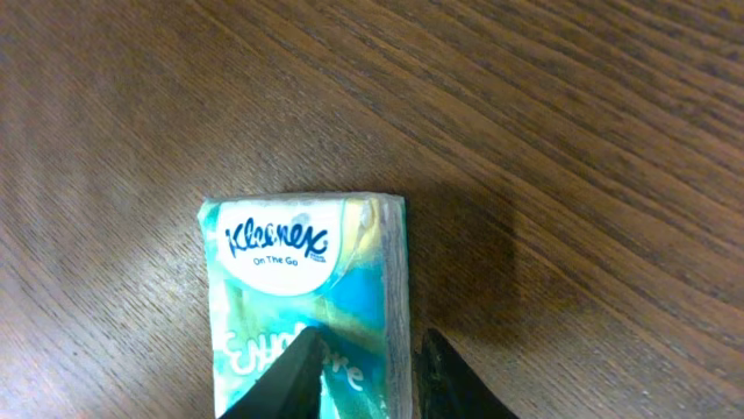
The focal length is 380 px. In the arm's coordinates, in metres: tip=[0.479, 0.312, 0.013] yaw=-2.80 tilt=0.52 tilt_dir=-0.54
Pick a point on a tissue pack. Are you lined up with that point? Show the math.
Tissue pack: pixel (305, 290)
Going straight down, the gripper lands at: (367, 346)
Offset right in the picture ~ -0.012 m
Offset up in the picture ~ 0.016 m
Picture right, in the arm's axes = (cos(yaw), sin(yaw)) = (cos(-2.80), sin(-2.80)) = (-0.942, -0.335)
Picture up, in the arm's axes = (-sin(yaw), cos(yaw)) = (0.335, -0.942)
Move = offset right * picture right + offset up * picture up = -0.012 * (-0.942, -0.335) + 0.016 * (0.335, -0.942) = (0.017, -0.011) m
New position = tip + move = (0.479, 0.312) + (0.017, -0.011) = (0.496, 0.301) m
Distance to move = sqrt(0.017**2 + (-0.011)**2) = 0.02025 m
Lined up (within 0.02 m)? 0.02025 >= 0.02, so no
